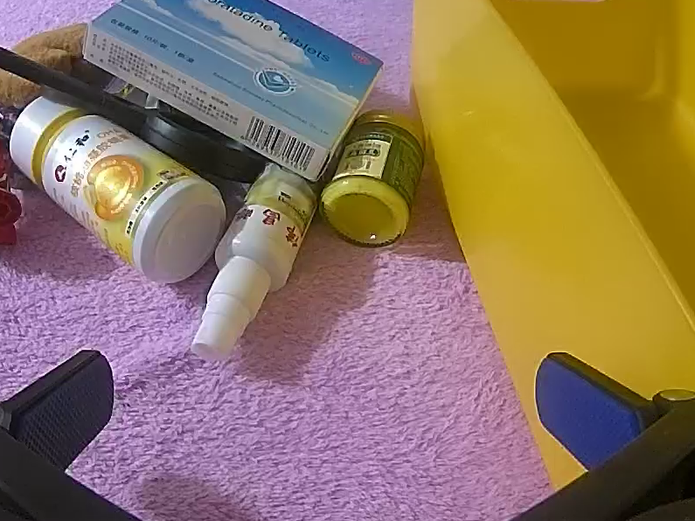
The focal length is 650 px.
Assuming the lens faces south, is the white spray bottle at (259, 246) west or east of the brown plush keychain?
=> West
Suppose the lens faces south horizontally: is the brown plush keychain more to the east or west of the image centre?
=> East
